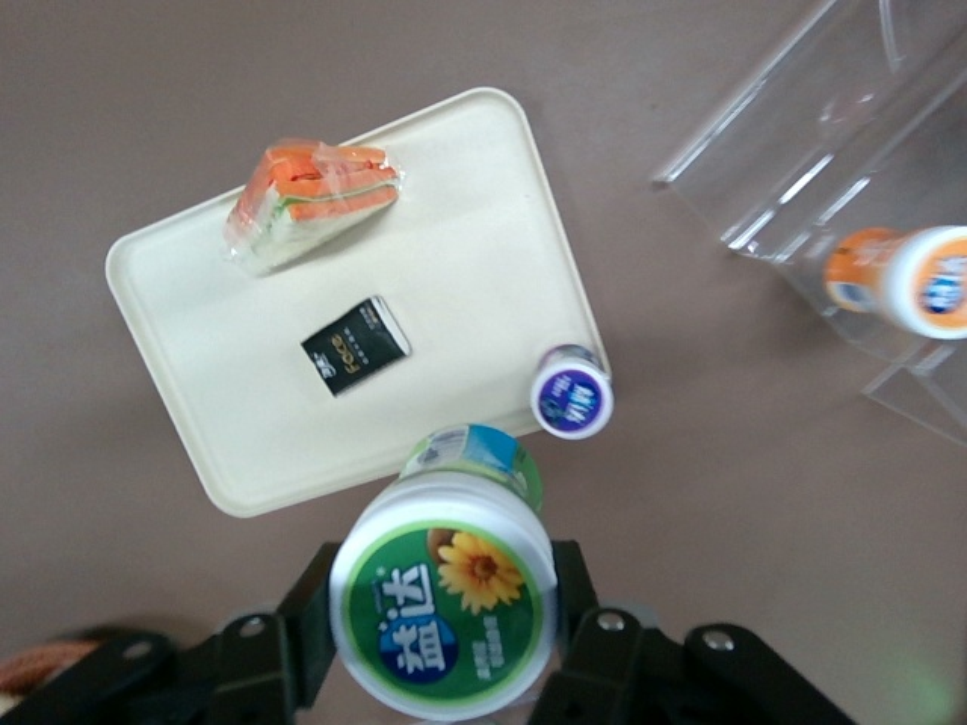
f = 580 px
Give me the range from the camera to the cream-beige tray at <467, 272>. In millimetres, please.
Around 469 mm
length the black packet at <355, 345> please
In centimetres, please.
Around 7.4 cm
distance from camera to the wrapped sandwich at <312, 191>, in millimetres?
Around 381 mm
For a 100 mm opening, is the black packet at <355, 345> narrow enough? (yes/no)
Yes
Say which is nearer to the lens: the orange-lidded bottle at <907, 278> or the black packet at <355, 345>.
The orange-lidded bottle
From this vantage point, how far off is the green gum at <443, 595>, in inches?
Around 5.1 in
